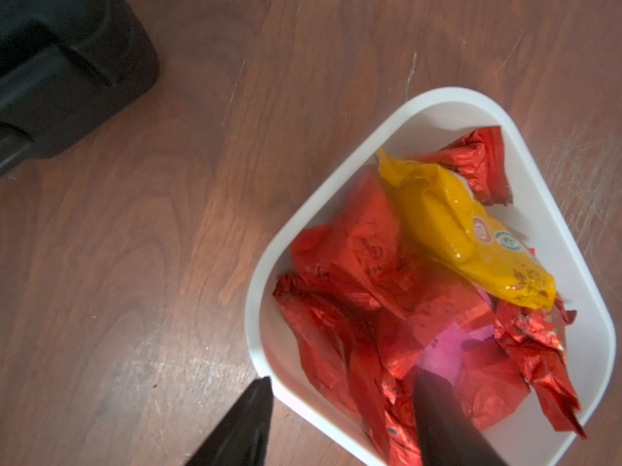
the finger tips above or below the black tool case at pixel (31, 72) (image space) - below
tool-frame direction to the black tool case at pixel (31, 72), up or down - up
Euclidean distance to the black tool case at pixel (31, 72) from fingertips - 5.6 inches
